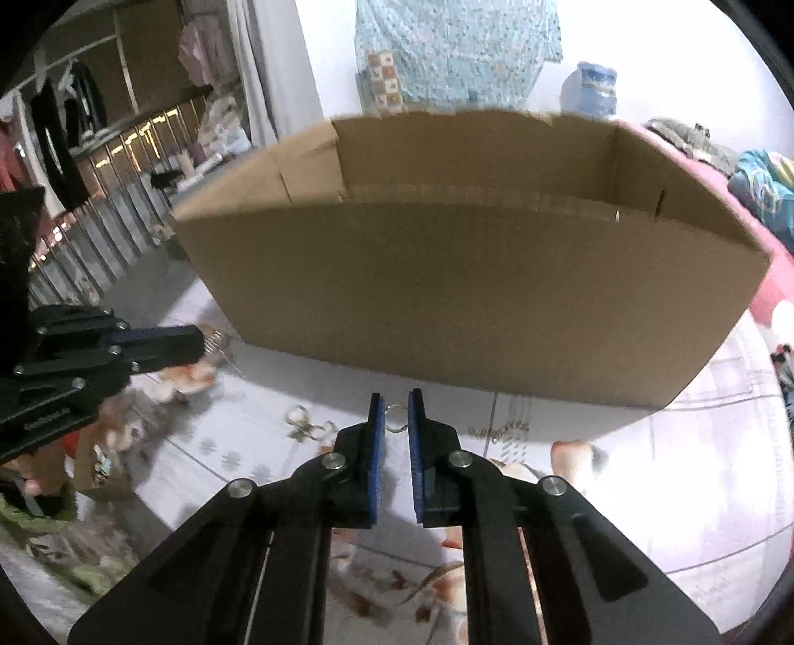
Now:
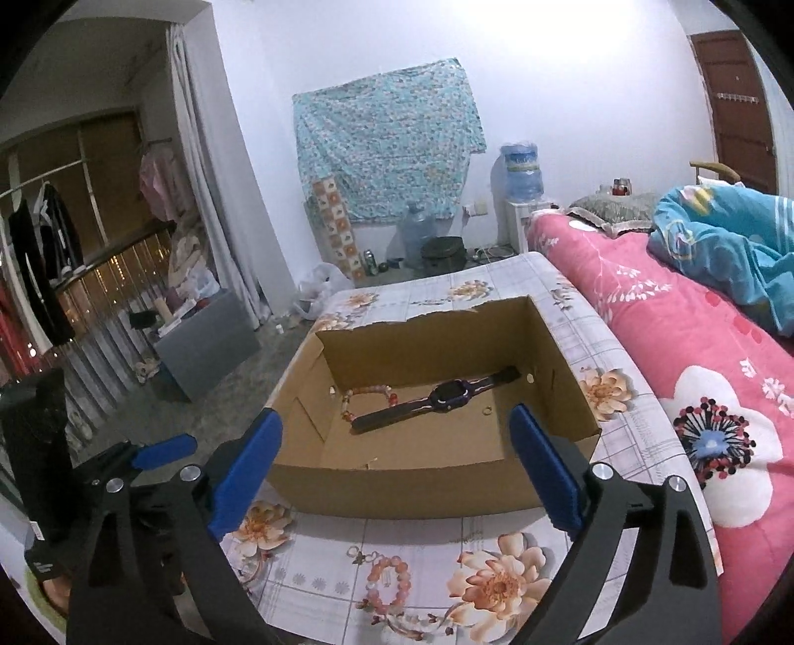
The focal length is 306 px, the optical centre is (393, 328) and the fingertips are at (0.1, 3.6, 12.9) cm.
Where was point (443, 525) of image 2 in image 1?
[461, 398]
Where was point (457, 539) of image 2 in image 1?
[482, 429]
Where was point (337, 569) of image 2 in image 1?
[264, 438]
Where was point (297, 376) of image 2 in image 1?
[290, 151]
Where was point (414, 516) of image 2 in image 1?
[415, 372]
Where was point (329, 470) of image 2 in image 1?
[279, 212]
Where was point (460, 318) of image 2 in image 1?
[528, 127]
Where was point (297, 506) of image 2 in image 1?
[240, 332]
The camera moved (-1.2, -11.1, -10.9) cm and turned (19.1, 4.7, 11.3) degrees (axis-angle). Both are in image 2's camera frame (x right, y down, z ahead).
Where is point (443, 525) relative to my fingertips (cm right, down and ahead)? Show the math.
Same point in image 1: (461, 398)
Lens distortion: too large to triangulate
Estimated depth ≈ 25.3 cm
Right of the camera ≈ 4.9 cm
Down from the camera ≈ 19.4 cm
Offset = (right, down, depth) − fingertips = (4.9, 19.4, 25.3) − (0.1, 3.6, 12.9) = (4.8, 15.8, 12.4) cm
Is that point where the fingertips would close? no
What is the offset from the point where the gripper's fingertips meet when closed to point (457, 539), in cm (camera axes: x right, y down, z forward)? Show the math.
Same point in image 1: (482, 429)
Lens distortion: too large to triangulate
Estimated depth ≈ 23.6 cm
Right of the camera ≈ 6.1 cm
Down from the camera ≈ 20.0 cm
Offset = (right, down, depth) − fingertips = (6.1, 20.0, 23.6) − (0.1, 3.6, 12.9) = (6.0, 16.4, 10.7) cm
Is that point where the fingertips would close? no
